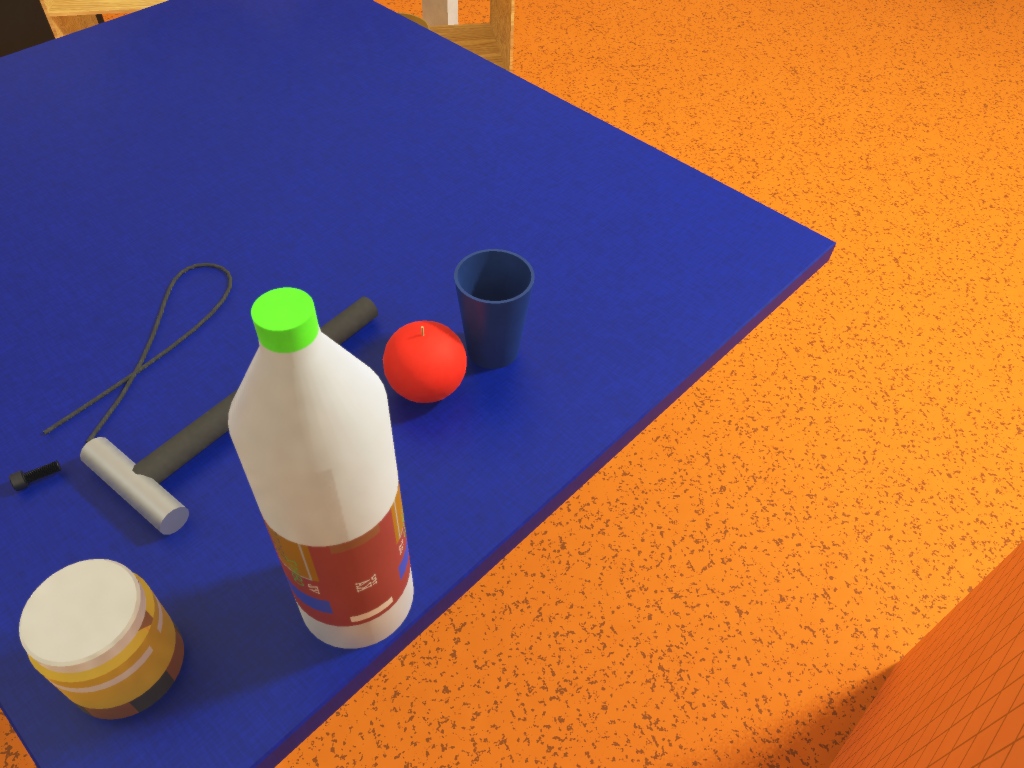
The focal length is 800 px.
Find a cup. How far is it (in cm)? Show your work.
Position in the image: (493, 319)
Opposite edges: (489, 249), (509, 363)
Size in the image = √((509 − 489)² + (363 − 249)²) = 116 px
Actual size ≈ 11.0 cm
Depth = focal length × actual size / size in the image = 800 × 11.0 / 116 = 75.9 cm
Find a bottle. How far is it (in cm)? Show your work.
Position in the image: (324, 474)
Opposite edges: (254, 494), (392, 439)
Size in the image = √((392 − 254)² + (494 − 439)²) = 149 px
Actual size ≈ 8.3 cm
Depth = focal length × actual size / size in the image = 800 × 8.3 / 149 = 44.6 cm
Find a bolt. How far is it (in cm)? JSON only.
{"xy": [38, 473], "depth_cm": 68.1}
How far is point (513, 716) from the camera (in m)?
1.202
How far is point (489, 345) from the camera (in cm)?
75.4
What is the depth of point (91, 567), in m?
0.533
